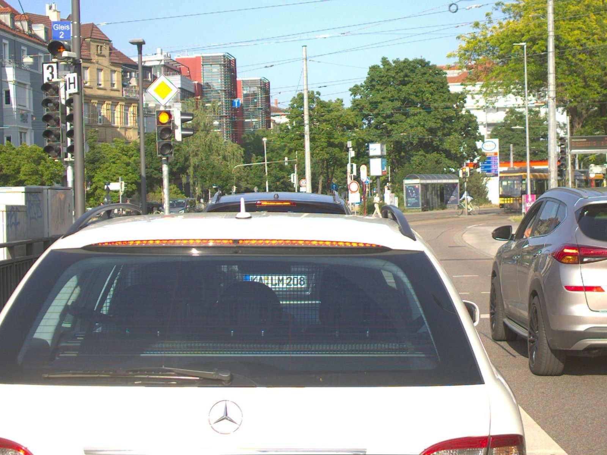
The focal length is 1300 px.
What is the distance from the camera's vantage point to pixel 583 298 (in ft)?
34.3

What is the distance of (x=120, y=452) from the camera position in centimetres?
333

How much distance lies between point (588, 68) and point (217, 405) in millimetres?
67390

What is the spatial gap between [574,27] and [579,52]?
135 centimetres

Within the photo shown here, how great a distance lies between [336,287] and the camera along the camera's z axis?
3.64 meters

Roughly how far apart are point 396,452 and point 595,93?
72241mm

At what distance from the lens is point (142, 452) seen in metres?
3.32

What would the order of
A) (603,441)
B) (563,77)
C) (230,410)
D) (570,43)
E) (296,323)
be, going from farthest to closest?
1. (570,43)
2. (563,77)
3. (603,441)
4. (296,323)
5. (230,410)

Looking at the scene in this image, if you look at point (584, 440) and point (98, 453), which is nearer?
point (98, 453)

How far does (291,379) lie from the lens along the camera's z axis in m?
3.29

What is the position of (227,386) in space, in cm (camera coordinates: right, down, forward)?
(-20, 40, 334)

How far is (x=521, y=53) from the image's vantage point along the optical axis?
7083 cm

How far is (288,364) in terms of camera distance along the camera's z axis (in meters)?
3.47

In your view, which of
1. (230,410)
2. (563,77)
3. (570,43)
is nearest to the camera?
(230,410)

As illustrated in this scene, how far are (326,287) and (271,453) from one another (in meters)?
0.55

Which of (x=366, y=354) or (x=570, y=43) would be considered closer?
(x=366, y=354)

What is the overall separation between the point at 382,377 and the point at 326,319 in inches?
11.6

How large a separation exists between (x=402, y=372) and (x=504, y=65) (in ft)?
222

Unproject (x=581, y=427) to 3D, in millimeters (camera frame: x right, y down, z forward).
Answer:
(1900, 1360, 8875)

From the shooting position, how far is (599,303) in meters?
10.4

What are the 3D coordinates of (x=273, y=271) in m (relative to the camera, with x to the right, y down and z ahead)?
(-0.08, 0.12, 3.63)

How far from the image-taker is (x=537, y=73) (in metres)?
67.8

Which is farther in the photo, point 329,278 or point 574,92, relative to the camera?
point 574,92
